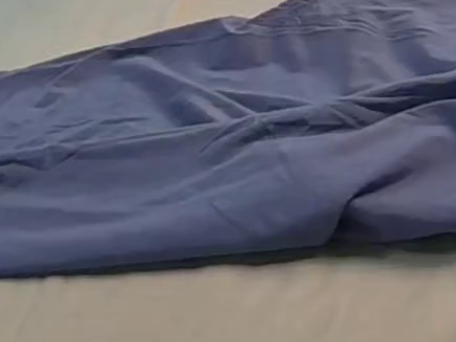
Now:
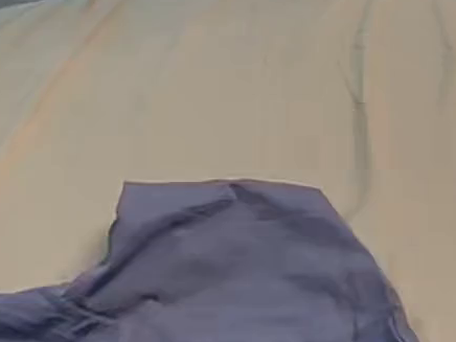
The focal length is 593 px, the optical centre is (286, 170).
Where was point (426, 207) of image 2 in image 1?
out of view
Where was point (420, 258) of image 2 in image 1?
out of view
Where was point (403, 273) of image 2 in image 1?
out of view
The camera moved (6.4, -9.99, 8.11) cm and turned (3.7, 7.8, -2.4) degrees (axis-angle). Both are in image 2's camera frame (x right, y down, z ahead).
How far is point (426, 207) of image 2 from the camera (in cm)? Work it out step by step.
Match in image 1: out of view, so can't triangulate
Estimated depth ≈ 40.9 cm
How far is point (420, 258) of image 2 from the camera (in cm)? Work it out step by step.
Match in image 1: out of view, so can't triangulate
Estimated depth ≈ 37.0 cm
